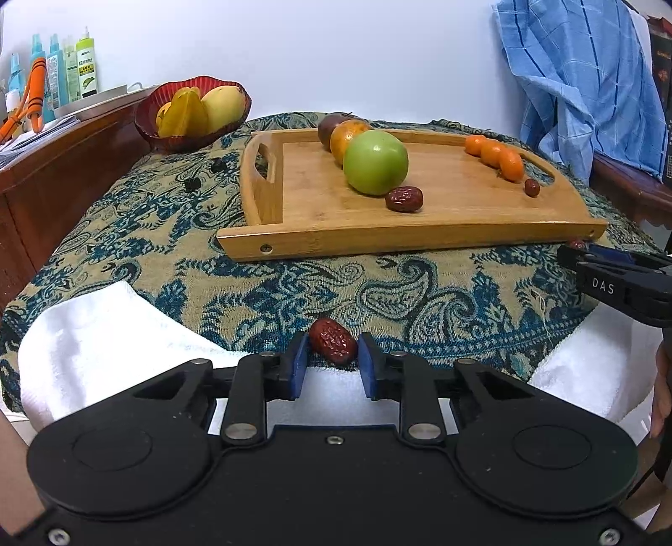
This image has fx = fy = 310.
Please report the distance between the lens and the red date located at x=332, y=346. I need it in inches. 5.9 inches
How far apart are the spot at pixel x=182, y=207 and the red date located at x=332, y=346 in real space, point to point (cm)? 22.5 centimeters
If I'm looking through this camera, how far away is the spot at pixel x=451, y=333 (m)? 0.185 meters
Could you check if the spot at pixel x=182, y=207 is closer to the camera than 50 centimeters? yes
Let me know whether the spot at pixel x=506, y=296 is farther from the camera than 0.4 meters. no
